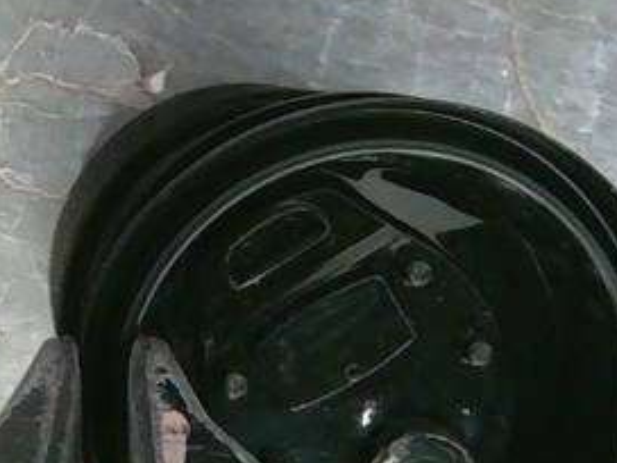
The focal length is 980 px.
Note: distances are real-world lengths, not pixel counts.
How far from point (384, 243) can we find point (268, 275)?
0.060 feet

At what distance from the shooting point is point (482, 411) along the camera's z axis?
6.41 inches

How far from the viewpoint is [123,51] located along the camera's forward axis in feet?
0.751

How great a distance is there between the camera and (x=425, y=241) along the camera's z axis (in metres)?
0.157

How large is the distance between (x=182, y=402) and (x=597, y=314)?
7.1cm

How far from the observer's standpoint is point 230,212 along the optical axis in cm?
14.4

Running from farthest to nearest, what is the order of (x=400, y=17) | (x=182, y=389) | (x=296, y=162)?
1. (x=400, y=17)
2. (x=296, y=162)
3. (x=182, y=389)

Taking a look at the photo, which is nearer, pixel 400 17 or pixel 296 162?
pixel 296 162

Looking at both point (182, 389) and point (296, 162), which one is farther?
point (296, 162)

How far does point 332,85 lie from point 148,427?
154mm

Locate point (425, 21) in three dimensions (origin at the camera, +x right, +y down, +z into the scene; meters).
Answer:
(0.027, -0.051, 0.247)

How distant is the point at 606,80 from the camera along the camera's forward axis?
26.5cm

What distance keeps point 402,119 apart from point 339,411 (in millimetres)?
47

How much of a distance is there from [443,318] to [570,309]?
0.018 m

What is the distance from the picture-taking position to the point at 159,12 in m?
0.229

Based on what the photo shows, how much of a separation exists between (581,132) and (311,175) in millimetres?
139

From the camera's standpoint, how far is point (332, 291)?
154 millimetres

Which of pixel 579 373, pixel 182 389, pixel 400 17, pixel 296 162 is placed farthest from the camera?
pixel 400 17

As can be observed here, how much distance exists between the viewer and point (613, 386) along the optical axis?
0.157 metres

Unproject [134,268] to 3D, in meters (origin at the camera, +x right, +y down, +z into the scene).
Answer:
(-0.024, 0.005, 0.135)

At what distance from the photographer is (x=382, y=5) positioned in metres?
0.243

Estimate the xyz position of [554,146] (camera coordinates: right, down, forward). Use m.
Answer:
(0.034, -0.012, 0.148)
